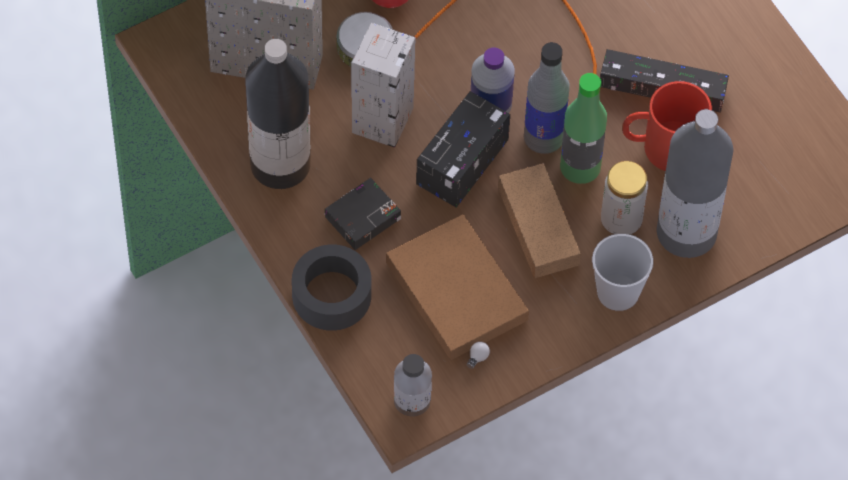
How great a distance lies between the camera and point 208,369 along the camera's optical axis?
5522 mm

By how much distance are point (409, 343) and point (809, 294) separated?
114.7cm

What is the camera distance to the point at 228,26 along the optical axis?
4.78 metres

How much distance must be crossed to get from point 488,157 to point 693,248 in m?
0.33

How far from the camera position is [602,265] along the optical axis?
4.70 metres

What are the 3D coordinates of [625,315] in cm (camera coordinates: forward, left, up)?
(471.2, -28.7, -10.7)

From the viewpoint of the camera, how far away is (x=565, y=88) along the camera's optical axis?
471.9cm

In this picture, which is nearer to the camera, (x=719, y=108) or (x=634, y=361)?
(x=719, y=108)

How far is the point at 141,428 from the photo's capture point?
546.6 centimetres

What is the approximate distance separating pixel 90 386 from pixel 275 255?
2.806 feet

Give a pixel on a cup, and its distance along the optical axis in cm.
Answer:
(621, 270), 473.1 cm

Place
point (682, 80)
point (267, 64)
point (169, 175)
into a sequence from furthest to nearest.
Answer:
point (169, 175), point (682, 80), point (267, 64)

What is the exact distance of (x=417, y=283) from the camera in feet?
15.41

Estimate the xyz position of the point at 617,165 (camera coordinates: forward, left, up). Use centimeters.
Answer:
(469.3, -27.4, 10.6)

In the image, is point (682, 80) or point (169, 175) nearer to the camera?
point (682, 80)

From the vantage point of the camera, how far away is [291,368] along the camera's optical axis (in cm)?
552.5

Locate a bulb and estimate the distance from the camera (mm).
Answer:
(478, 354), 4652 mm

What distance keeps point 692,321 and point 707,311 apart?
0.03 m

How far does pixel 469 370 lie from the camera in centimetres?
466.5
